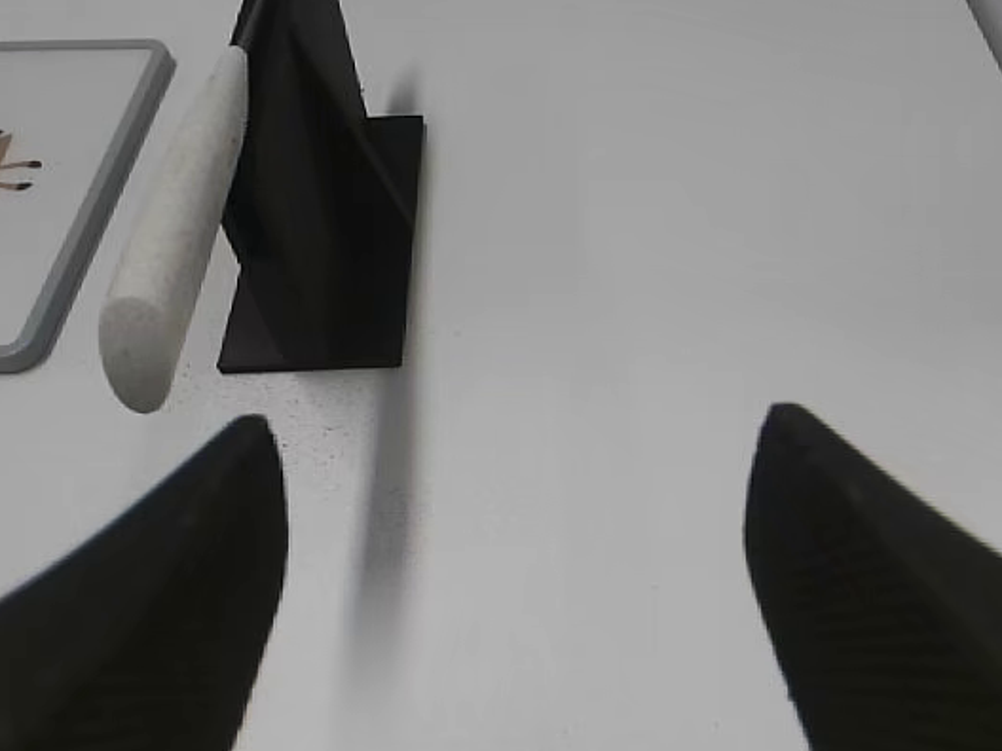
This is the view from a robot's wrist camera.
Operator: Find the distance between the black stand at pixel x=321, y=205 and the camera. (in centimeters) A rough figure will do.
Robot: Around 39 centimeters.
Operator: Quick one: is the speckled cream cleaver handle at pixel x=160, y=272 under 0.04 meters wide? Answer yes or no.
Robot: yes
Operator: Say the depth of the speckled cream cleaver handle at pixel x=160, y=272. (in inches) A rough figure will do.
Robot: I'd say 10 inches.
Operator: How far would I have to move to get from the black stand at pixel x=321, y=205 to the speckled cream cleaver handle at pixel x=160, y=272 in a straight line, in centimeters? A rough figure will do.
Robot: 15 centimeters
